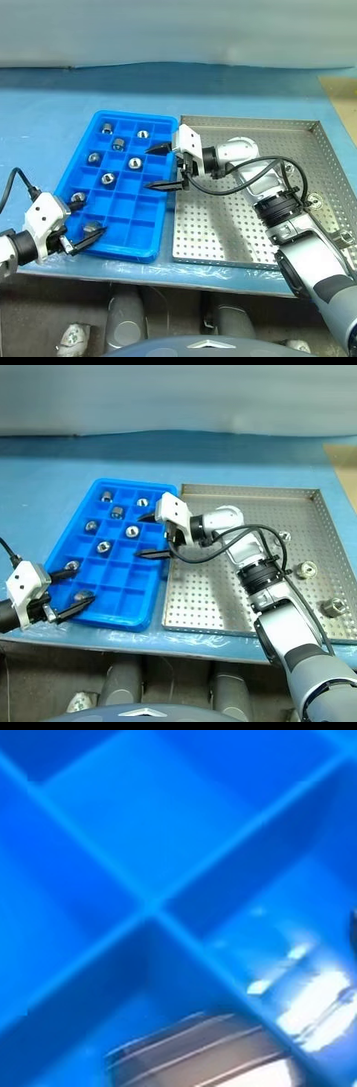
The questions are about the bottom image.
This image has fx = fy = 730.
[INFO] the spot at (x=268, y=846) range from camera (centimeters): 14.6
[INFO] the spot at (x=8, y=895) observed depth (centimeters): 15.4
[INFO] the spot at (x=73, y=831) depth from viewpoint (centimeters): 13.2
